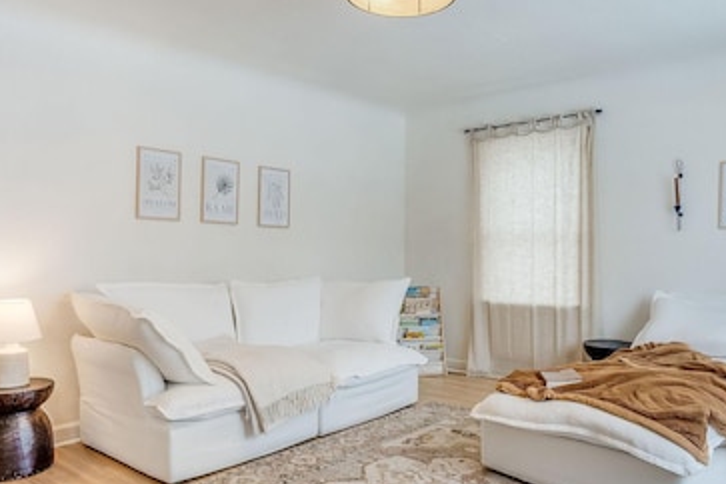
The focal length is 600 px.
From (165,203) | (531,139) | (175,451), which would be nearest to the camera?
(175,451)

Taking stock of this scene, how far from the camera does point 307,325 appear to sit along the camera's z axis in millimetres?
4317

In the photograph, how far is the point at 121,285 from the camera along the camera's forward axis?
3.58 meters

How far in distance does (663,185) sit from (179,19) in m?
3.48

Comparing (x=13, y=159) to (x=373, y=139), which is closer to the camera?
(x=13, y=159)

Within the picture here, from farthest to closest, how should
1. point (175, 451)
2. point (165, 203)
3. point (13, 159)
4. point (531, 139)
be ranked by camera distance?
1. point (531, 139)
2. point (165, 203)
3. point (13, 159)
4. point (175, 451)

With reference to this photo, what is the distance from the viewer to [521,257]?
5.01 metres

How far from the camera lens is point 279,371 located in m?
3.19

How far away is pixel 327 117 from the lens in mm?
5203

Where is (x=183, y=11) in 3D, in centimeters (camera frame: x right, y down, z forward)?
(-100, -128, 338)

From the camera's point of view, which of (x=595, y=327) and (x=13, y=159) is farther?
(x=595, y=327)

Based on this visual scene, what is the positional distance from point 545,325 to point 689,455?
2.61 meters

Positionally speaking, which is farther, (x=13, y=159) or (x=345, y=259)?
(x=345, y=259)

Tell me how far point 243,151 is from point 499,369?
2835 millimetres

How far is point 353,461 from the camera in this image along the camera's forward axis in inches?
123

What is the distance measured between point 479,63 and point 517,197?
49.0 inches

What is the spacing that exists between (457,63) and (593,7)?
3.84 ft

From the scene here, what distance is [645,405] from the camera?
247 cm

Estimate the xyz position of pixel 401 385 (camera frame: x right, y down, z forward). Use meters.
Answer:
(0.27, 1.01, 4.13)

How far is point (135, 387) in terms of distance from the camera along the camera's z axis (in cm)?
292

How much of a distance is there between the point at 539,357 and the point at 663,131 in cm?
197

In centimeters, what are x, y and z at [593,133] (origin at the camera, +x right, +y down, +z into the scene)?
(179, -84, 466)

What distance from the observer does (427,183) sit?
18.9 ft
